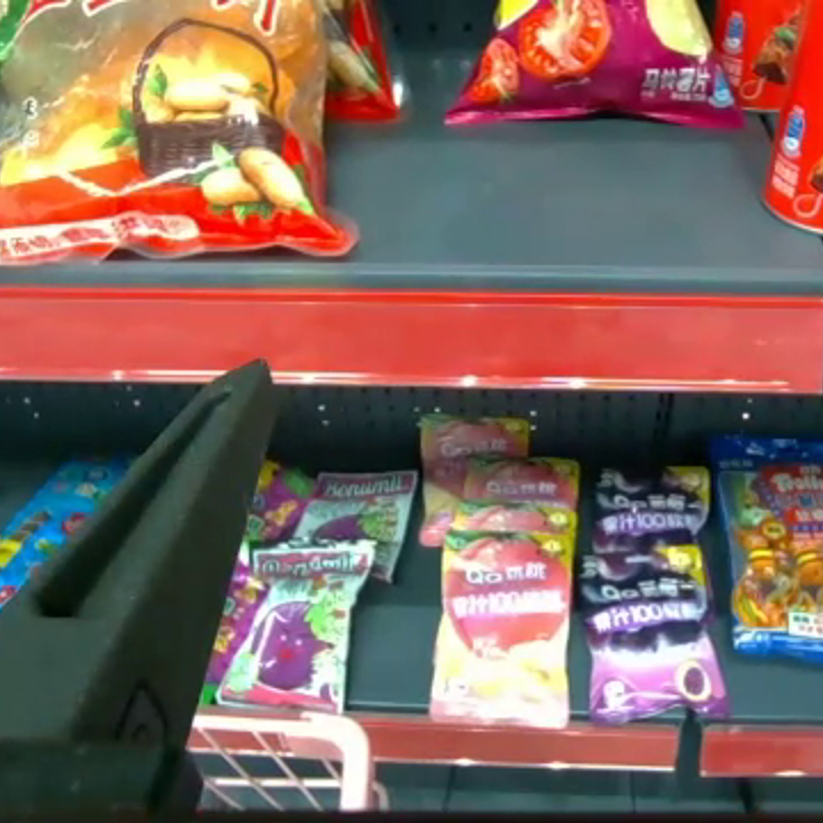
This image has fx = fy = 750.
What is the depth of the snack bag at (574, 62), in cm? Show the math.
True size ~ 13.0 cm
Edges: (479, 61), (717, 64)
Apparent size = sqrt((717 - 479)**2 + (64 - 61)**2) = 238 px
Distance = focal length * true size / apparent size = 750 * 13.0 / 238 = 41.0 cm
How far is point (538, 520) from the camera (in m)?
0.689
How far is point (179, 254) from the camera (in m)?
0.320
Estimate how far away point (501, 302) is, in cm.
30.4
